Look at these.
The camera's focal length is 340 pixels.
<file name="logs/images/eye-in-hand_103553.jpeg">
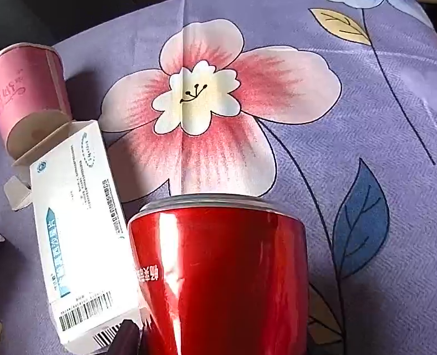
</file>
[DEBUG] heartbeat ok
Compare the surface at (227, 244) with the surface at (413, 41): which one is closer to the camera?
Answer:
the surface at (227, 244)
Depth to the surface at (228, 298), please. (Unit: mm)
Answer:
about 81mm
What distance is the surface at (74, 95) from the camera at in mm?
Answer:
about 274mm
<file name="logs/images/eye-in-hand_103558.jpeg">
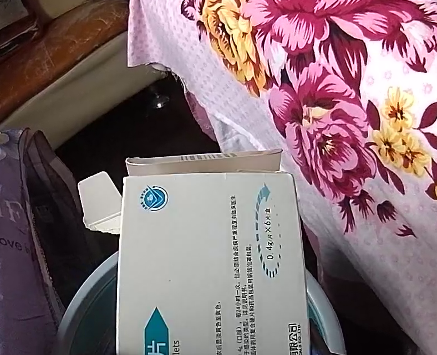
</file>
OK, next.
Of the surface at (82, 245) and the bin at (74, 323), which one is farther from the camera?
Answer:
the surface at (82, 245)
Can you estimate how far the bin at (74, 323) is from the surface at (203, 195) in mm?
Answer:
about 219mm
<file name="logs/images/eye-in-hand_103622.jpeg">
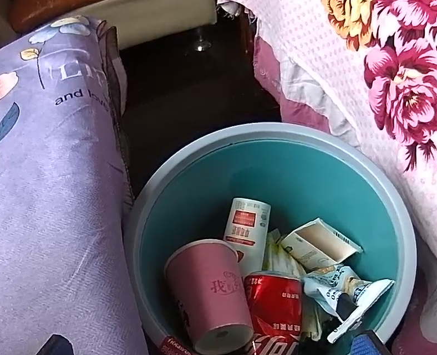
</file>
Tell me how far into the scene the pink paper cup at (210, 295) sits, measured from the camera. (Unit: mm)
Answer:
about 268mm
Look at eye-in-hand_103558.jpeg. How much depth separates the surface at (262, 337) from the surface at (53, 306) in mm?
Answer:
about 208mm
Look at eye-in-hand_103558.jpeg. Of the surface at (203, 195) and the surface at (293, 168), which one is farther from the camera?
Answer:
the surface at (293, 168)
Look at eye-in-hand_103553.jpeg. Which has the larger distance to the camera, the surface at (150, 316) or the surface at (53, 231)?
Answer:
the surface at (53, 231)
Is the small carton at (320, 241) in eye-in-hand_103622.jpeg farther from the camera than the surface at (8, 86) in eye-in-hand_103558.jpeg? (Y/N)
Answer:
N
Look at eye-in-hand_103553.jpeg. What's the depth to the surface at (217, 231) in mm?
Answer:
about 86mm
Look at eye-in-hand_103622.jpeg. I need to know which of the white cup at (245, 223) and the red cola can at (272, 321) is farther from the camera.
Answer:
the white cup
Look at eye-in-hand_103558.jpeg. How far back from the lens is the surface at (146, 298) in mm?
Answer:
about 96mm
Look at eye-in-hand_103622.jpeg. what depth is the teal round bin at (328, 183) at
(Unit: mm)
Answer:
about 332mm
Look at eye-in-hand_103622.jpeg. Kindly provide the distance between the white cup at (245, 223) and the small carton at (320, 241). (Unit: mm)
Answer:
about 81mm
